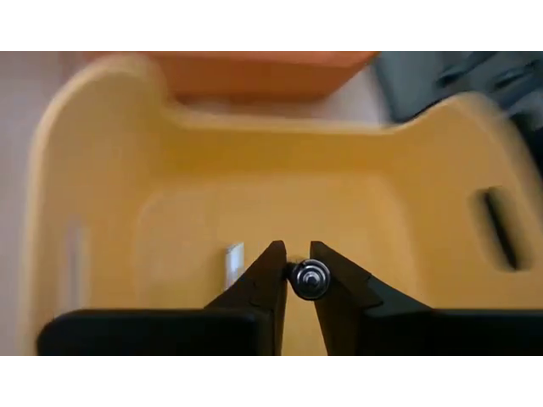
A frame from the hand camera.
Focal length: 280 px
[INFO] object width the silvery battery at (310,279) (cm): 1.2
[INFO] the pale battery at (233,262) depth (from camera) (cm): 15.8
